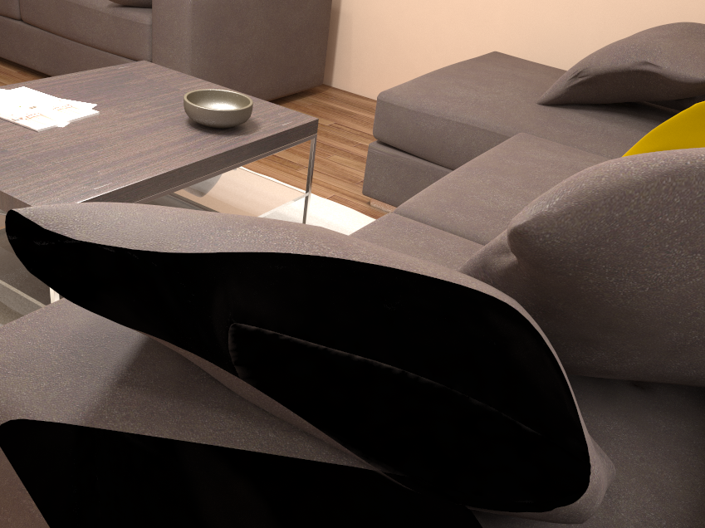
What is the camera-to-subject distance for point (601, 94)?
116 inches

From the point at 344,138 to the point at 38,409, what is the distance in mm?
3326

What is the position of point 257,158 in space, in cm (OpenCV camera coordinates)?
(-31, -34, 236)

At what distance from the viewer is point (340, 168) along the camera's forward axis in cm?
369

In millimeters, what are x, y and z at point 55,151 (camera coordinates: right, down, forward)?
(-823, -312, 2049)

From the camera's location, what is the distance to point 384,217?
6.48 feet

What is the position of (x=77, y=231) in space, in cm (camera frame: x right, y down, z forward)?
(-33, -4, 89)

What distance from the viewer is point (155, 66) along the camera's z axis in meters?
2.88

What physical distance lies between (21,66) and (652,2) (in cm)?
363

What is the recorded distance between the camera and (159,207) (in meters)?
1.00

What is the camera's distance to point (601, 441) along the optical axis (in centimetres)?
125

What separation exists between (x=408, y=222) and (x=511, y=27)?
2.63m

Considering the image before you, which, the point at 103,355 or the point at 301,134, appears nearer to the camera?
the point at 103,355

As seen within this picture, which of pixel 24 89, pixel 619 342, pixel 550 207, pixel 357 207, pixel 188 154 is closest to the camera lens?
pixel 550 207

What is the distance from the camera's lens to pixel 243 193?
2648 mm

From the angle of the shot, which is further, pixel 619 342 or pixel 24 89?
pixel 24 89

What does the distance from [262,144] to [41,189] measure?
737 millimetres

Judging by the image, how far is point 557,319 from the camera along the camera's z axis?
1.11 m

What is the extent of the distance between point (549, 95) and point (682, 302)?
7.00 feet

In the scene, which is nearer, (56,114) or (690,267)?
(690,267)

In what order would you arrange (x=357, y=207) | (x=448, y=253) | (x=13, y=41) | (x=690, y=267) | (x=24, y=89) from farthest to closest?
(x=13, y=41) → (x=357, y=207) → (x=24, y=89) → (x=448, y=253) → (x=690, y=267)

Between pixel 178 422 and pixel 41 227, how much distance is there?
0.30 metres

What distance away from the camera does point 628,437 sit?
127 centimetres
